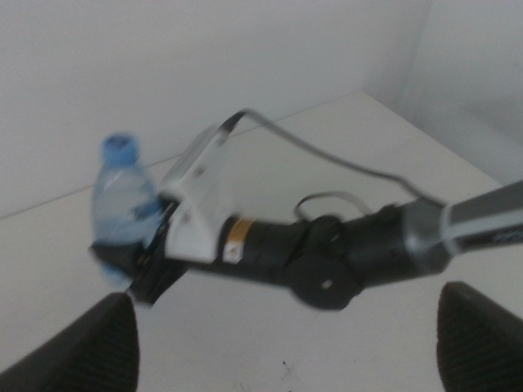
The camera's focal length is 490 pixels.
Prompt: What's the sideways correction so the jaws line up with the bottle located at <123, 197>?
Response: left by 13.1 cm

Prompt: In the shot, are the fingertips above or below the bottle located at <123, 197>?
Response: below

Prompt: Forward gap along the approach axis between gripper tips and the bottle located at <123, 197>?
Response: 29.4 cm

